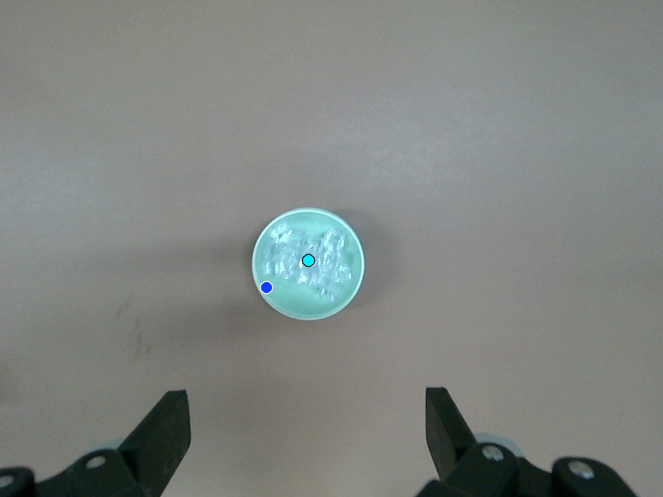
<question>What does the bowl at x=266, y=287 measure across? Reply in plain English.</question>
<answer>The real-world width of the bowl at x=266, y=287 is close to 13.6 cm.</answer>
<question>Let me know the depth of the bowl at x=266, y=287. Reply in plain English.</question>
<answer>The camera is separated from the bowl at x=266, y=287 by 49.8 cm.</answer>
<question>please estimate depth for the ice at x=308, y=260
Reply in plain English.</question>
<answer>In camera coordinates, the ice at x=308, y=260 has a depth of 51.0 cm.</answer>
